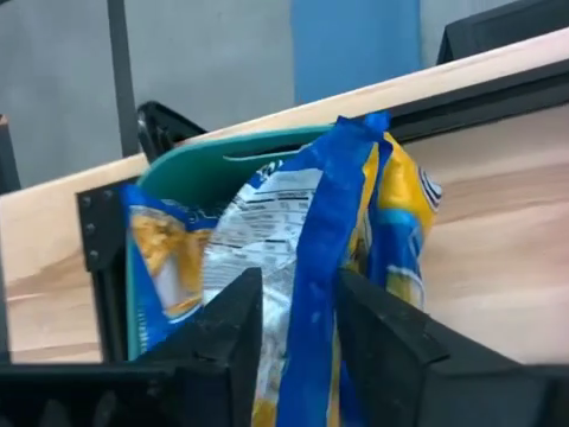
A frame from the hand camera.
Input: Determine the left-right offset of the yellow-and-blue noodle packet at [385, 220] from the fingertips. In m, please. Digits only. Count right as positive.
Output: +0.033
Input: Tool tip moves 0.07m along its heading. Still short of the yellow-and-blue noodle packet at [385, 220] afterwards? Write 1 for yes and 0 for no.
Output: 0
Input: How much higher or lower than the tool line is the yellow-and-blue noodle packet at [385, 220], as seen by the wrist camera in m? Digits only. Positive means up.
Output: +0.008
